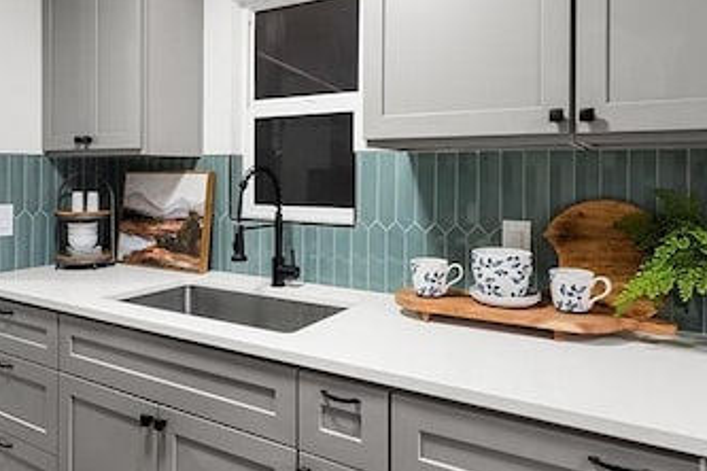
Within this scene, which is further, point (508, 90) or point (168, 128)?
point (168, 128)

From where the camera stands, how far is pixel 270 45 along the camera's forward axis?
2365 mm

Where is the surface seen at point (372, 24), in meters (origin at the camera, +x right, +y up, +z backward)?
(0.05, 0.64, -1.66)

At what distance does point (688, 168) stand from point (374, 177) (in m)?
0.97

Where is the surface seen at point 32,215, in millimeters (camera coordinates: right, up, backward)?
(-1415, 100, -2500)

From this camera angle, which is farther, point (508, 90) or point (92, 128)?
point (92, 128)

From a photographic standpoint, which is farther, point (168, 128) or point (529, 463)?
point (168, 128)

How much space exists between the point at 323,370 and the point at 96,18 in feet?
5.94

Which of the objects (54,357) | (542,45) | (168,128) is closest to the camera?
(542,45)

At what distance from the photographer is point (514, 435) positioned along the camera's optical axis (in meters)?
1.18

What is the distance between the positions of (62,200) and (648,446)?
96.8 inches

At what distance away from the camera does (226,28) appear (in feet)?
7.76

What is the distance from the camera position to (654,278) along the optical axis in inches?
53.2

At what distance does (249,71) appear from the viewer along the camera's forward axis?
241cm

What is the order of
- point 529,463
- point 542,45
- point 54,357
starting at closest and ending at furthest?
point 529,463 → point 542,45 → point 54,357

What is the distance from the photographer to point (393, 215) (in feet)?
6.72

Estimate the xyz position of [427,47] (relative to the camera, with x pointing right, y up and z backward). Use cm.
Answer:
(21, 53, -157)

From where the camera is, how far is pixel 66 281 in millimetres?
2228

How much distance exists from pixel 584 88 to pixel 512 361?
0.66 m

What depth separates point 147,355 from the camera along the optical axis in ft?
5.61

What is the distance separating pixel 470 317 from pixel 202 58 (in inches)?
63.5

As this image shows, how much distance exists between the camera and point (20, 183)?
2439mm

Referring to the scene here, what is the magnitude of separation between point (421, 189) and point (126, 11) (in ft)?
4.53
